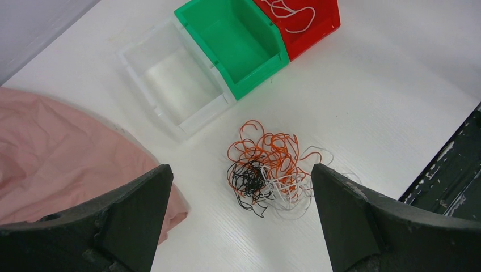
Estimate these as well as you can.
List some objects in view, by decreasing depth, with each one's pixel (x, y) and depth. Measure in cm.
1. green plastic bin: [244, 46], 48.1 cm
2. white plastic bin: [186, 91], 47.0 cm
3. red plastic bin: [327, 20], 43.8 cm
4. pink cloth: [55, 157], 42.2 cm

